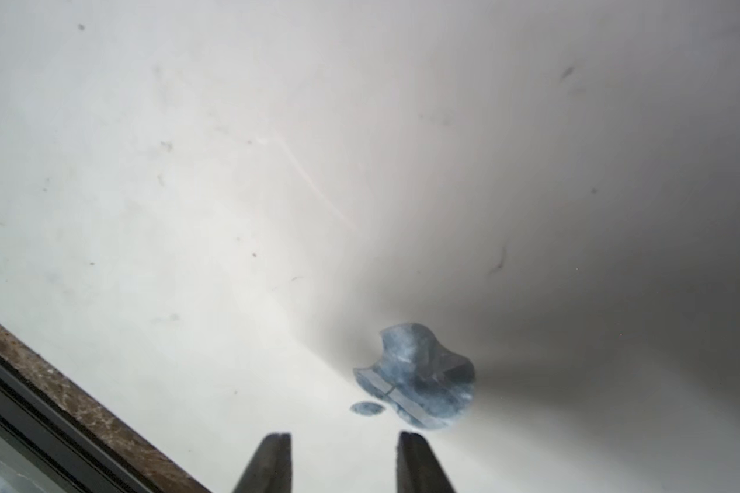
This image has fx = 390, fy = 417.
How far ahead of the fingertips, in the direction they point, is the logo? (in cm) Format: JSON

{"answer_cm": 1.7}

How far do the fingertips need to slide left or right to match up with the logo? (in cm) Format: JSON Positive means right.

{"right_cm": 2.2}

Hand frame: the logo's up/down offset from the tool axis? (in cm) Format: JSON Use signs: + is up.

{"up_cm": 0.6}

